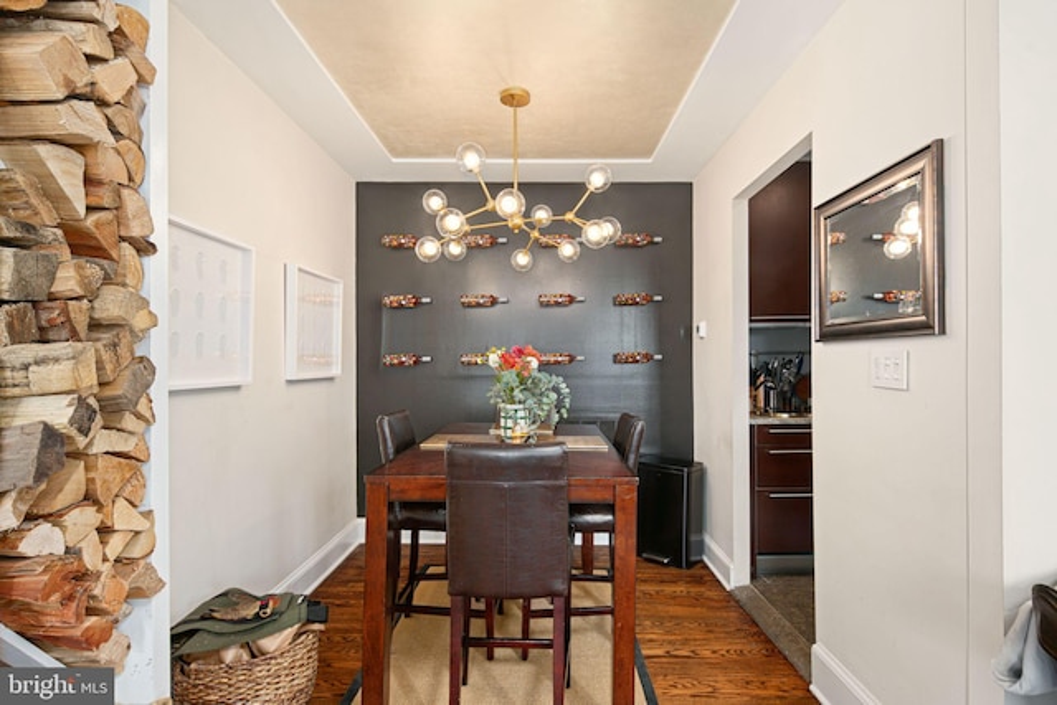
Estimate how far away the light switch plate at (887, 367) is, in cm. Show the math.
Edges: (889, 349), (889, 390)
Real size ≈ 12.6 cm
Size in pixels = 390 − 349 = 41 px
Focal length ≈ 600 px
Distance from the camera = focal length × real size ÷ size in pixels = 600 × 12.6 ÷ 41 = 184.4 cm
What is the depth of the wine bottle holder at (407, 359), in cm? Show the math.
Edges: (381, 360), (433, 360)
Real size ≈ 36.7 cm
Size in pixels = 433 − 381 = 52 px
Distance from the camera = focal length × real size ÷ size in pixels = 600 × 36.7 ÷ 52 = 423.5 cm
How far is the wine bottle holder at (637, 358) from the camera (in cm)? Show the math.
Edges: (612, 358), (663, 356)
Real size ≈ 36.3 cm
Size in pixels = √((663 − 612)² + (358 − 356)²) = 51 px
Distance from the camera = focal length × real size ÷ size in pixels = 600 × 36.3 ÷ 51 = 427.1 cm
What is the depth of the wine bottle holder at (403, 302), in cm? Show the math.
Edges: (381, 302), (432, 300)
Real size ≈ 36.4 cm
Size in pixels = √((432 − 381)² + (302 − 300)²) = 51 px
Distance from the camera = focal length × real size ÷ size in pixels = 600 × 36.4 ÷ 51 = 428.2 cm
